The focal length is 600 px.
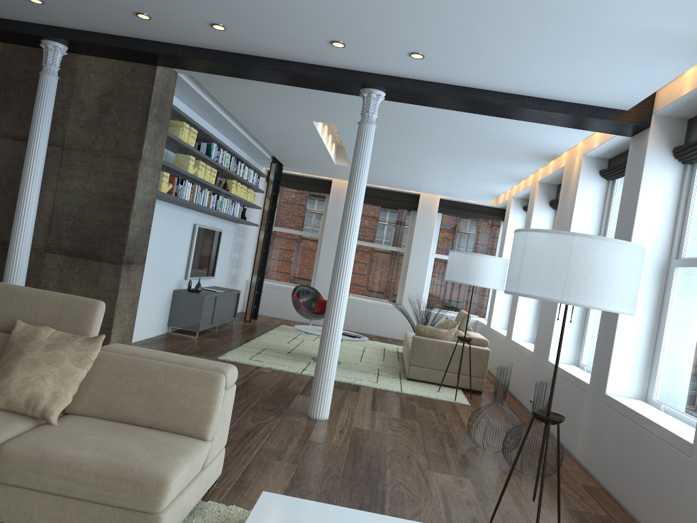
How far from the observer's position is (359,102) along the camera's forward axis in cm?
611

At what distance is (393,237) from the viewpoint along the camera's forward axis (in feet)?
41.5

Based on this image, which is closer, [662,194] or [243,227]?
[662,194]

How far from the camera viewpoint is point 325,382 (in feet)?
17.1

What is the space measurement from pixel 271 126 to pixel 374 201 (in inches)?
187

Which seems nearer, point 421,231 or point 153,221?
point 153,221

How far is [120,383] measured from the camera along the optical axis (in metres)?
3.12

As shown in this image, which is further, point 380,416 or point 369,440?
point 380,416

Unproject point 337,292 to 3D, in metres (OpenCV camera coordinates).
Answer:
(-0.10, 0.27, 5.23)

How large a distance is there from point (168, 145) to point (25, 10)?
2.13 m

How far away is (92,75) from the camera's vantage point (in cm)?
573

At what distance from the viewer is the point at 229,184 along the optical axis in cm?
916

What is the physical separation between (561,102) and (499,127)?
3.82ft

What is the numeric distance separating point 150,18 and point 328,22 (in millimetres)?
1496

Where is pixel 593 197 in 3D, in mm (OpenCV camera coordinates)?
(2727, -717, 6726)

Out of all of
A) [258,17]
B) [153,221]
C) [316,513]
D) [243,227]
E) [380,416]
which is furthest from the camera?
[243,227]

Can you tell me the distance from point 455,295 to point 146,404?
9982mm

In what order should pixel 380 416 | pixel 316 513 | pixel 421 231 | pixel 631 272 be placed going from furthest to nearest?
pixel 421 231 → pixel 380 416 → pixel 631 272 → pixel 316 513

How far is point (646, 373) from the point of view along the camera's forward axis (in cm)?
493

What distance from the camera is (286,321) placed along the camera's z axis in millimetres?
12236

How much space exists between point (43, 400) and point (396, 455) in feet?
8.59

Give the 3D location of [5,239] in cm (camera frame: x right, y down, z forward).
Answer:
(-328, -21, 576)

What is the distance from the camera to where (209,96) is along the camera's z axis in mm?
7209
